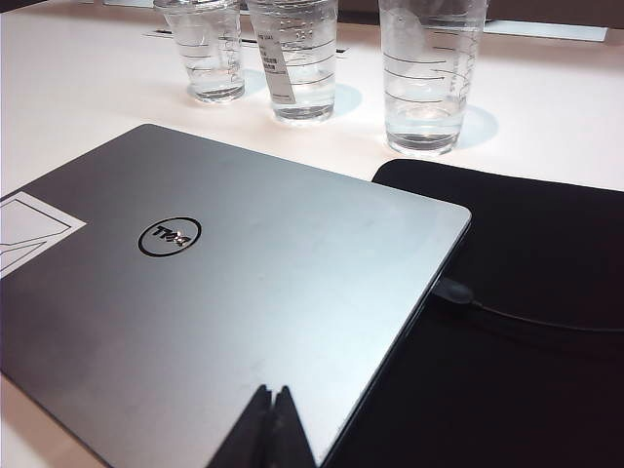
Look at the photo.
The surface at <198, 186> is 0.8 inches above the table.
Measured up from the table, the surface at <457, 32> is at 3.9 inches.
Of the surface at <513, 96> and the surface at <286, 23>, the surface at <513, 96> is lower.
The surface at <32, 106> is 0.0 inches above the table.
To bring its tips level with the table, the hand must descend 4.3 inches.
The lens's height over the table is 7.8 inches.
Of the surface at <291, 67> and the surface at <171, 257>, the surface at <171, 257> is lower.
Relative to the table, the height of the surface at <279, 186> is 0.9 inches.
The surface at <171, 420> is 0.7 inches above the table.
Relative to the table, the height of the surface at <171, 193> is 0.8 inches.
